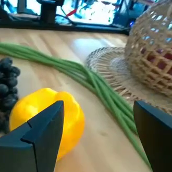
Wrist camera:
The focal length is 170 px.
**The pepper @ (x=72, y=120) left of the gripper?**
yes

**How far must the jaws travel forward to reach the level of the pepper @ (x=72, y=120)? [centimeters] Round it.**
6

